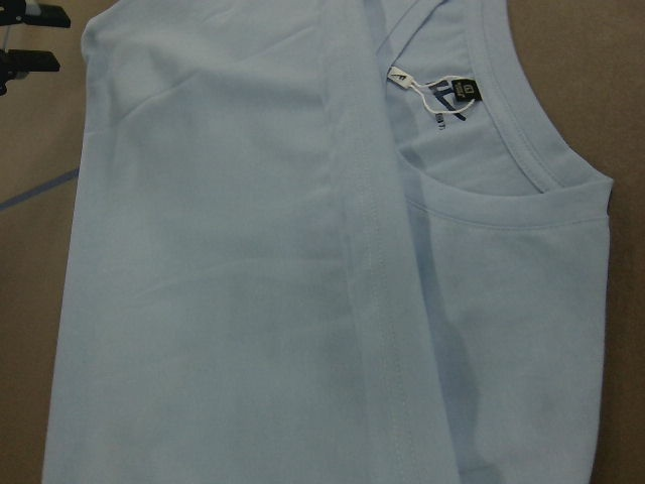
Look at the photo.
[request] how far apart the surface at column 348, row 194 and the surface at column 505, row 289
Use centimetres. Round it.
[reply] 11 cm.
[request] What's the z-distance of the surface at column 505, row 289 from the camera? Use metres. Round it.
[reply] 0.23 m.
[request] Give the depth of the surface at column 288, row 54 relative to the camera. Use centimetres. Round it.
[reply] 36 cm.
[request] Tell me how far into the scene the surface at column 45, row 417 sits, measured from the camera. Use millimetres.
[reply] 356 mm.
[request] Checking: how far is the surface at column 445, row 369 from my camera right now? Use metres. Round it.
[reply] 0.23 m.
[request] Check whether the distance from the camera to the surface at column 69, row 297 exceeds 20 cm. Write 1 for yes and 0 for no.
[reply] 1
